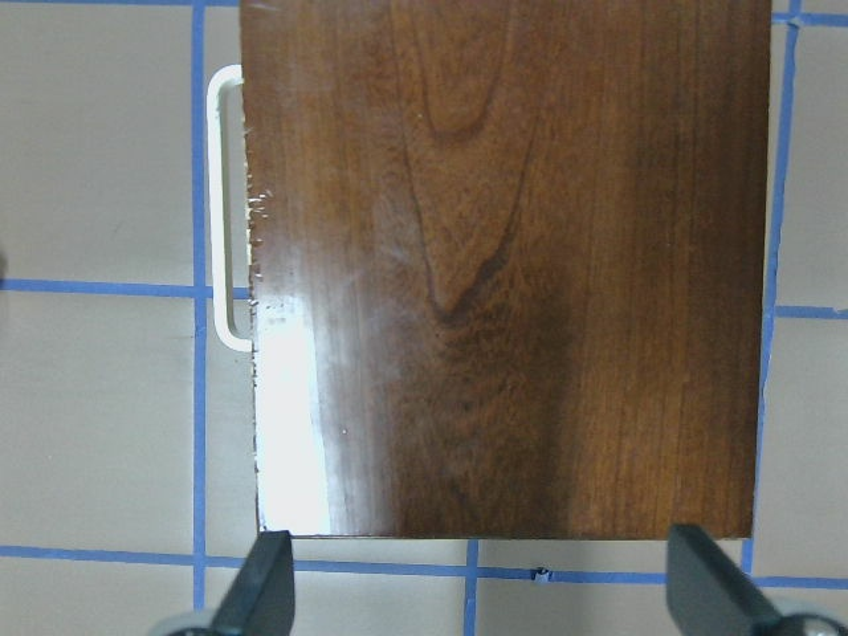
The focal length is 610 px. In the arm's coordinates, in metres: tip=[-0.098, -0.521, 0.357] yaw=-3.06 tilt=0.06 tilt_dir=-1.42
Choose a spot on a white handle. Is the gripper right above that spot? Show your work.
White handle: pixel (225, 80)
Spot straight below the gripper: (455, 415)
Offset right in the picture ≈ -0.128 m
Offset up in the picture ≈ 0.189 m
Picture right, in the arm's axes = (cos(yaw), sin(yaw)) = (cos(-3.06), sin(-3.06)) = (-0.997, -0.082)
Picture up, in the arm's axes = (-sin(yaw), cos(yaw)) = (0.082, -0.997)
Move = offset right × picture right + offset up × picture up = -0.128 × (-0.997, -0.082) + 0.189 × (0.082, -0.997) = (0.143, -0.178) m
Target = tip + move = (-0.098, -0.521) + (0.143, -0.178) = (0.045, -0.699) m
Distance to move = √(0.143² + (-0.178)²) = 0.228 m
Lined up (within 0.02 m)? 0.228 ≥ 0.02, so no
